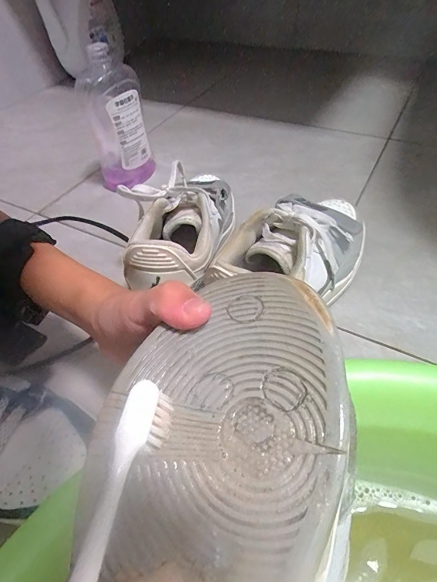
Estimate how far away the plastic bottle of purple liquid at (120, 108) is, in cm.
48.6
